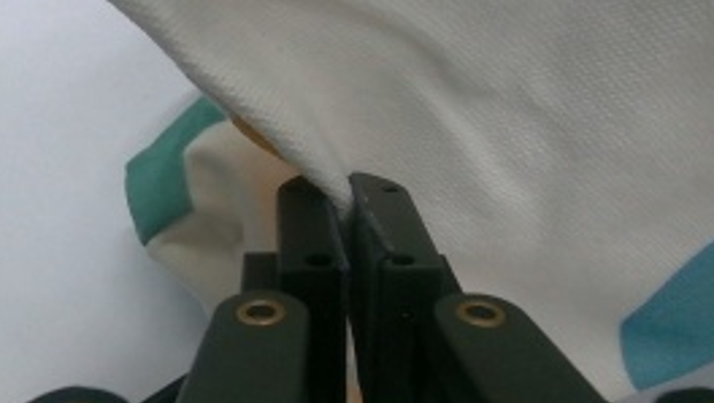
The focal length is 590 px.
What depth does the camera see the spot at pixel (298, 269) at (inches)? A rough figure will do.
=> approx. 3 inches
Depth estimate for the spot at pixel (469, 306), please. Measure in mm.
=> approx. 77 millimetres
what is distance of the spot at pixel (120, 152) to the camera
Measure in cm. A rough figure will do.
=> approx. 22 centimetres
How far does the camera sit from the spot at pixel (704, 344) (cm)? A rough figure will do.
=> approx. 18 centimetres
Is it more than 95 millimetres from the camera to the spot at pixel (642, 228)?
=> yes
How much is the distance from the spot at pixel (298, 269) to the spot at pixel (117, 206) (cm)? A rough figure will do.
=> approx. 14 centimetres
